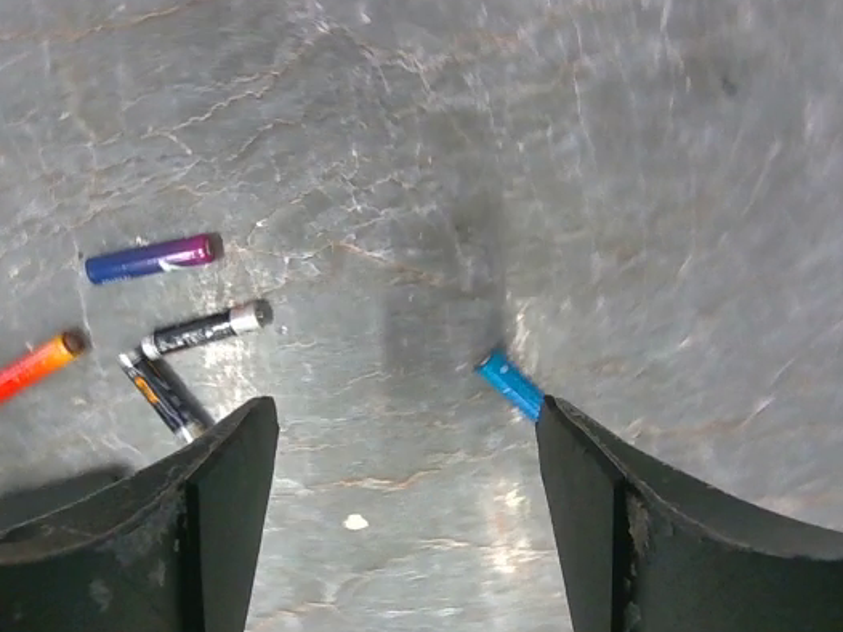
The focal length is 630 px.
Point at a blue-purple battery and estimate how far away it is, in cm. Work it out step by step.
Location: (194, 251)
Endpoints: (87, 272), (213, 247)
Apparent size = √((213 − 87)² + (272 − 247)²) = 128 px
Physical size ≈ 4.4 cm
Depth = focal length × physical size ÷ apparent size = 630 × 4.4 ÷ 128 = 21.7 cm
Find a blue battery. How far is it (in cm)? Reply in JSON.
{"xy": [497, 368], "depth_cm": 22.1}
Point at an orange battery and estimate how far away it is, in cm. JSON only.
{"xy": [69, 344], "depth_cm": 21.9}
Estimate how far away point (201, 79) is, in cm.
21.1
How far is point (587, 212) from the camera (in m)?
0.22
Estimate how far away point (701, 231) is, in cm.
21.9
